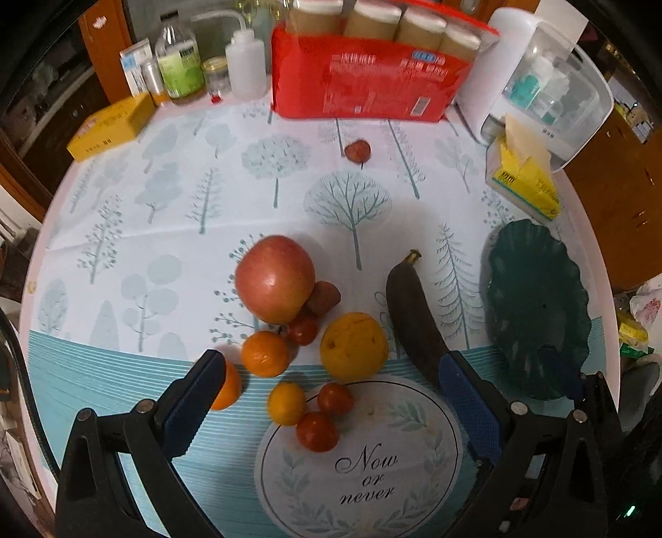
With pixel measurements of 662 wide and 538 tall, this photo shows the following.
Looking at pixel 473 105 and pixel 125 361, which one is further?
pixel 473 105

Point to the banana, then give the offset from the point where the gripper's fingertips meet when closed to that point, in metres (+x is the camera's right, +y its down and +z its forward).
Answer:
[413, 315], offset (0.073, -0.005, 0.079)

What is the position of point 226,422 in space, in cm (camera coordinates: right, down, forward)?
(-9.2, 12.7, 18.9)

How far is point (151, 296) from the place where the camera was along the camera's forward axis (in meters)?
0.218

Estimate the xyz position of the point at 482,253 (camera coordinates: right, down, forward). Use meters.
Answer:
(0.188, -0.033, 0.272)

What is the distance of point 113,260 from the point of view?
224mm

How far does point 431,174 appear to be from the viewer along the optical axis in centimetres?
30.6

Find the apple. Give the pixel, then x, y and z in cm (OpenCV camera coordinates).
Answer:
(275, 279), at (-3.7, -0.1, 17.5)

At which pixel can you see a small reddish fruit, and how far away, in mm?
(325, 296), 207 mm

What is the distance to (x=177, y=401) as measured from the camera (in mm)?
71

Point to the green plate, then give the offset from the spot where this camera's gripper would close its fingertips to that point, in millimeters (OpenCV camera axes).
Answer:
(537,306), offset (272, -1, 118)

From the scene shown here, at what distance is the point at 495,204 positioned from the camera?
0.305 metres

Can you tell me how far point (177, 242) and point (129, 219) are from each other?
0.096 m

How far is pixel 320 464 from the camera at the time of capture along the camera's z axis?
0.185 m

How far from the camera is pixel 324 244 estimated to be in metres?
0.254

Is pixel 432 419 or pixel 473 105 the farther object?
pixel 473 105

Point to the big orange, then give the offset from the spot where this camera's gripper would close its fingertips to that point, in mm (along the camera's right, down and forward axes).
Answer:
(354, 347), offset (18, 13, 48)

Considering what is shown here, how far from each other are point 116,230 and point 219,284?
0.180 metres

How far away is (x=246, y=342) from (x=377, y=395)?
0.406ft

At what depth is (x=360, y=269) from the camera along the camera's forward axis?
0.249 m

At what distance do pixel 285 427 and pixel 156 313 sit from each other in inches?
6.59

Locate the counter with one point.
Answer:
(166, 232)

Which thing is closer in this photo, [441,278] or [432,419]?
[432,419]
